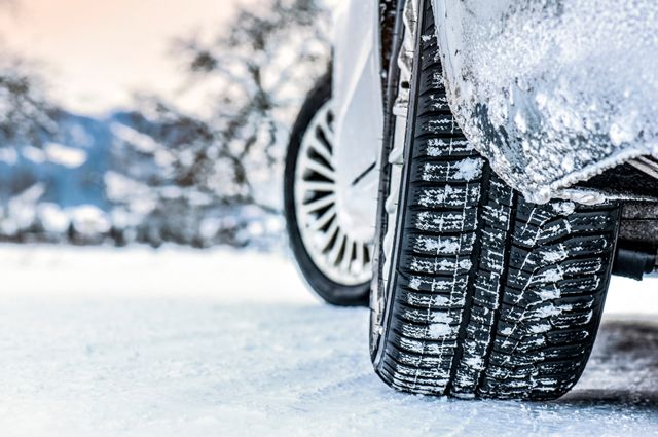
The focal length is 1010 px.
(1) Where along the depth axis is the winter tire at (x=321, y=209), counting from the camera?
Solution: 2.87 m
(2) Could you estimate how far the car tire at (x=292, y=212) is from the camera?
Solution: 2.88 m
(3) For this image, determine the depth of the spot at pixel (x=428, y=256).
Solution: 1.70 m
